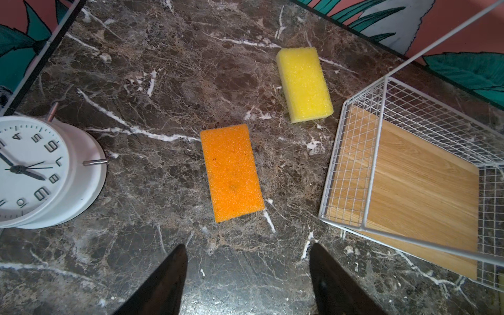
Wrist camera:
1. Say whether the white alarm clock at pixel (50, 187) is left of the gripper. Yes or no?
yes
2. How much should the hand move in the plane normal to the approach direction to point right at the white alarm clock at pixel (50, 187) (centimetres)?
It's 19.9 centimetres to the left and 2.1 centimetres down.
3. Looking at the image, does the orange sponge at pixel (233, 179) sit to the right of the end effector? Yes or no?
no
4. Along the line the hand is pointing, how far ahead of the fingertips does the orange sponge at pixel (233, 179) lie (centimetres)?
Roughly 13.6 centimetres ahead of the tips.
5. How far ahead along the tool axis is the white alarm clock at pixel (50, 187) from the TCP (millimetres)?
Approximately 81 millimetres.
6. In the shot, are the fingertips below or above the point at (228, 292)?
The fingertips appear above the point at (228, 292) in the shot.
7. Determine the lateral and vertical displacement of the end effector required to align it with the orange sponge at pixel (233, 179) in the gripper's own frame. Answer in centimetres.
Aligning the claw with the orange sponge at pixel (233, 179) in gripper coordinates takes 1.9 centimetres to the left and 5.1 centimetres down.
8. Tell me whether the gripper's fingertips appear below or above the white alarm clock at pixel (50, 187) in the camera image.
In the camera image, the gripper's fingertips are below the white alarm clock at pixel (50, 187).
